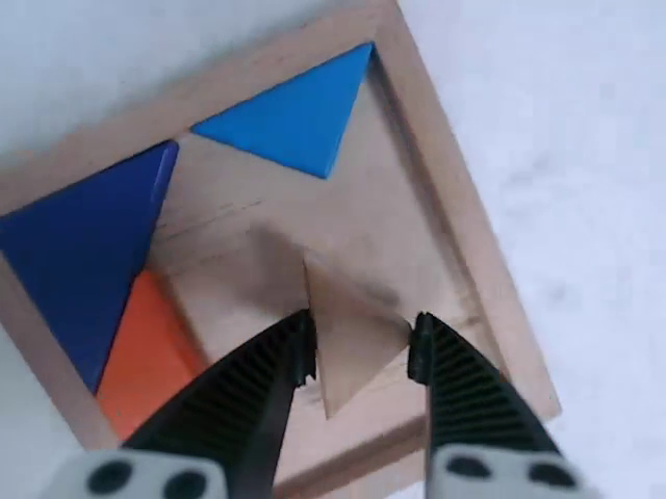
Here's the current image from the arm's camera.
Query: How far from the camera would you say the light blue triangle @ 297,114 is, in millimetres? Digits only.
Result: 128
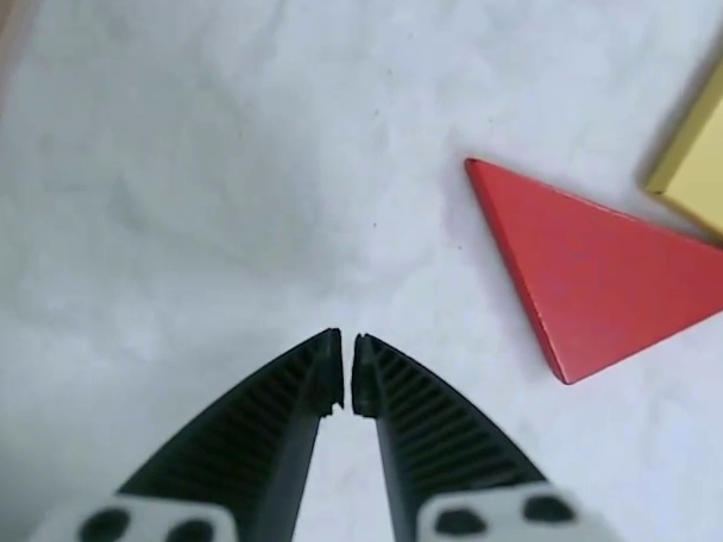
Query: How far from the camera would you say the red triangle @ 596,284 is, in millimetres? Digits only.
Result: 155
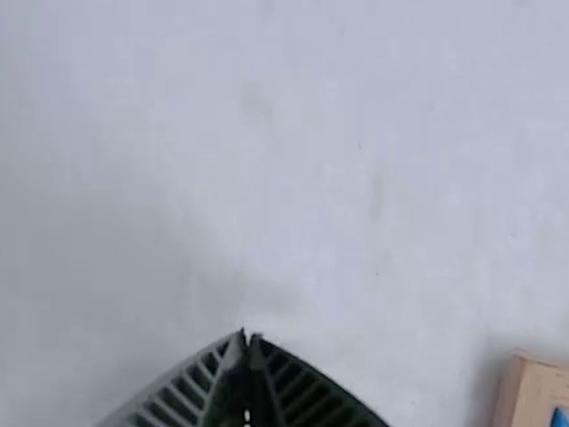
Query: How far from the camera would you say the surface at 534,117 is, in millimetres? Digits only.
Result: 144
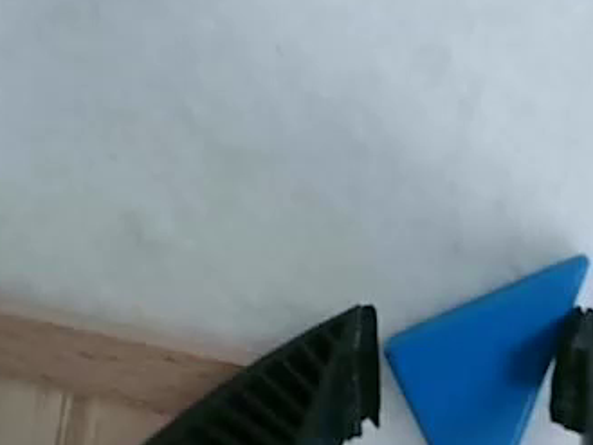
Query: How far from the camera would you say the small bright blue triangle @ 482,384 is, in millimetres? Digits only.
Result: 132
